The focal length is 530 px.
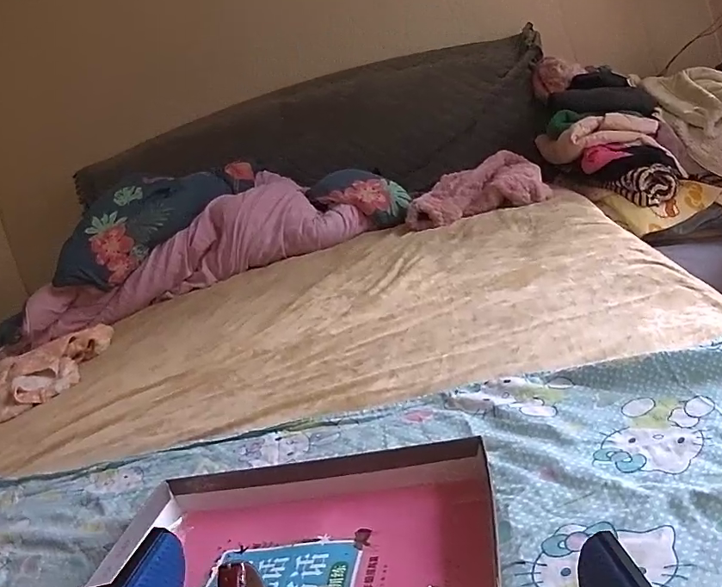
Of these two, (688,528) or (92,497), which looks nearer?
(688,528)

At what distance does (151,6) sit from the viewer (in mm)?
2243

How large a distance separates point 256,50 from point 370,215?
3.949 feet

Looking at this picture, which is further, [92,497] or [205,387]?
[205,387]

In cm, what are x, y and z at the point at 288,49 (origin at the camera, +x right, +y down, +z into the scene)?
(-33.1, -113.3, 223.6)

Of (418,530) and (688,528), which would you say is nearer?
(688,528)

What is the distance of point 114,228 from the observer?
1499 mm

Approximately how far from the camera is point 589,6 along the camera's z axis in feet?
6.44

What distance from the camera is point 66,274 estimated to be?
1.43 m

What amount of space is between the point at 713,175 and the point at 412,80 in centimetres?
119.8

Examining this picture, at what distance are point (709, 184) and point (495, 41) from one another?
107.9cm

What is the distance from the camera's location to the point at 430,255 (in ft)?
3.87

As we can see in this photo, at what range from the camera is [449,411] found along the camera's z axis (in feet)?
1.68

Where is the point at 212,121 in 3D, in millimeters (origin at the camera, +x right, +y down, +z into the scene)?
(-655, -789, 2231)

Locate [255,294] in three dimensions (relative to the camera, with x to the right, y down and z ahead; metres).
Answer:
(-0.259, -0.001, 1.284)

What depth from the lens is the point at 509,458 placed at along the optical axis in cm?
41.4

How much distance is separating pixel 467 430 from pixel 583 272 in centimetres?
49.0

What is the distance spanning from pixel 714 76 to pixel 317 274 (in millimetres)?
1573

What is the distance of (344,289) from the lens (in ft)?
3.62

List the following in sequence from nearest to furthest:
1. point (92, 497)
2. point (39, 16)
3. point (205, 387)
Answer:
point (92, 497), point (205, 387), point (39, 16)

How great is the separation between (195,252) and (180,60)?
1276mm

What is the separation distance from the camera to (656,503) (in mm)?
299

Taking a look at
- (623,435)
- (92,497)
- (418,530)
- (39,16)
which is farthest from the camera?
(39,16)
